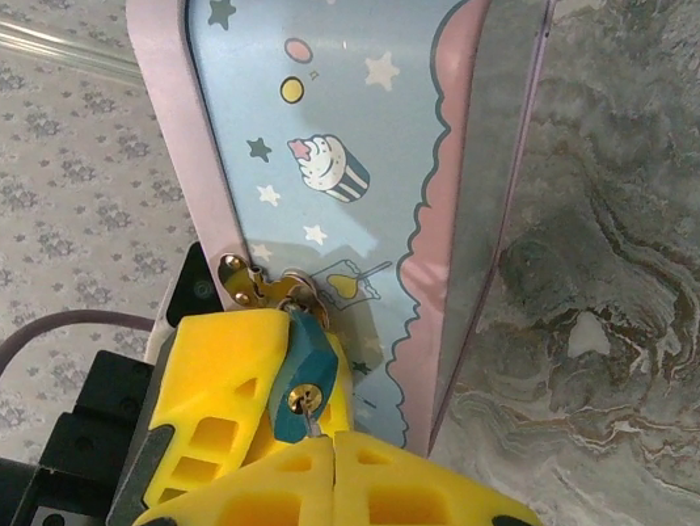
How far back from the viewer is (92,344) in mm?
684

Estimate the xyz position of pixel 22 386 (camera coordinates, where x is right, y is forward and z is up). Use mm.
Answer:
(-429, 646, -161)

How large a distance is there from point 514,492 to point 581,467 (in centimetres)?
4.2

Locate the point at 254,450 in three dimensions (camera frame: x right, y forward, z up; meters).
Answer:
(-0.025, 0.134, -0.050)

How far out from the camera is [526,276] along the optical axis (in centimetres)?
24.7

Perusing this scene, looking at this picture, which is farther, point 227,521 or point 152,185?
point 152,185

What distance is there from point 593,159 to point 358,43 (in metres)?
0.16

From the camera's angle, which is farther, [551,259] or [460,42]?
[551,259]

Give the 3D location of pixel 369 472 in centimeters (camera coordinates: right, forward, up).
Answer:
(0.3, 7.5, -3.1)

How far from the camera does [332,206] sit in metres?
0.12

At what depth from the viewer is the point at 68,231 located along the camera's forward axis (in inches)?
27.99

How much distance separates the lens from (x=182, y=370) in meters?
0.13

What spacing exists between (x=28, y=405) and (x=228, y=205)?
0.67 metres

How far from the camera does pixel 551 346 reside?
0.719 feet

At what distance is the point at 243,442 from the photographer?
0.426 feet

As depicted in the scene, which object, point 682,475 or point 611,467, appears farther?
point 611,467

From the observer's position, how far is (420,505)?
0.07 m

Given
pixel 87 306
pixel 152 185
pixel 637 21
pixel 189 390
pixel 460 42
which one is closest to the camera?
pixel 460 42

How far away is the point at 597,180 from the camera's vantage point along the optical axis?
214 mm

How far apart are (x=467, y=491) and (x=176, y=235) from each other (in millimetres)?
744

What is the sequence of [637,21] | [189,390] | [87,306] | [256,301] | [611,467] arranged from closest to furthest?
1. [189,390]
2. [256,301]
3. [611,467]
4. [637,21]
5. [87,306]

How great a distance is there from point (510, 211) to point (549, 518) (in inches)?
5.68

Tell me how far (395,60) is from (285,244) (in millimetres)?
56
